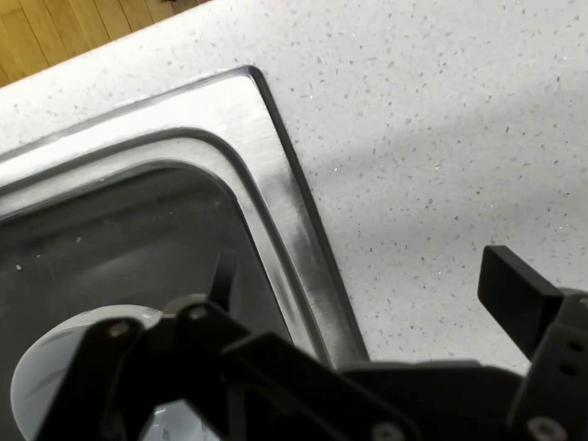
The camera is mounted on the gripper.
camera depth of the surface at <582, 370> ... 89 mm.
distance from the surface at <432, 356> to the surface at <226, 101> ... 238 mm.
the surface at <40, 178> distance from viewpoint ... 306 mm.
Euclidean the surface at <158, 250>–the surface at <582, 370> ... 416 mm.
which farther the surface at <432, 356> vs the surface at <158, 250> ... The surface at <158, 250>.
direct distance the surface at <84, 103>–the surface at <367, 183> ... 194 mm.
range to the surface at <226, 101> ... 286 mm.
